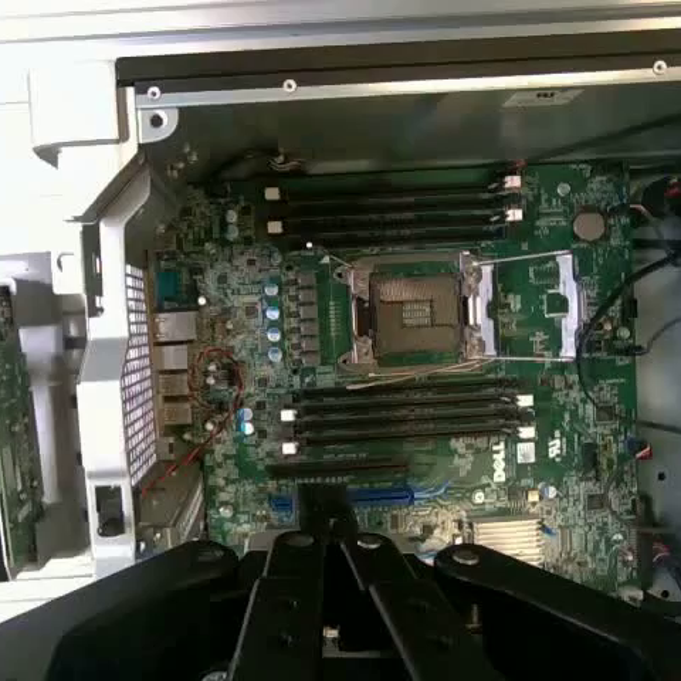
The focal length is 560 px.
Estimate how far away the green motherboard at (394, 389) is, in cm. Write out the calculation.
Physical span ≈ 23.4 cm
Edges: (388, 173), (398, 533)
Span in pixels = √((398 - 388)² + (533 - 173)²) = 360 px
Depth = focal length × physical span / span in pixels = 560 × 23.4 / 360 = 36.4 cm
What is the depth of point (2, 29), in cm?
36.7
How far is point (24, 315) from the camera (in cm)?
37.0
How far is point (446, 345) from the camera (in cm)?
36.0
